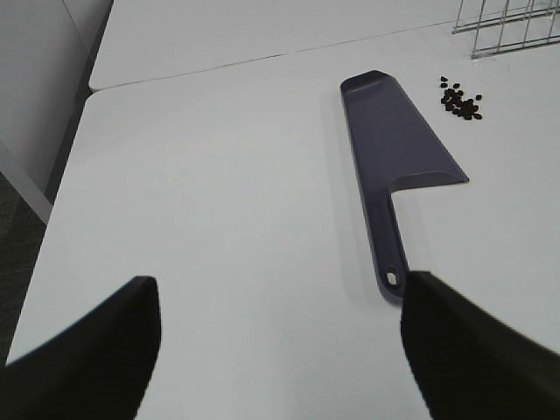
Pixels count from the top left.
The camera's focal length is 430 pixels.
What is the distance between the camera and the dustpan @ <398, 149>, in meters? Looks like 0.500 meters.
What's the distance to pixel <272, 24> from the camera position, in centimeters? Somewhere near 73.8 centimeters.
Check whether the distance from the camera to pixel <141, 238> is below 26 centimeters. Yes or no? No.
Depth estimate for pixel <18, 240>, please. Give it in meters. 1.557 meters, roughly.
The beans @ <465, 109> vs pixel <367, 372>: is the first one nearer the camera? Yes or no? No.
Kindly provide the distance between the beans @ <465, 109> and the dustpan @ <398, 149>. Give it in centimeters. Approximately 10.5 centimeters.
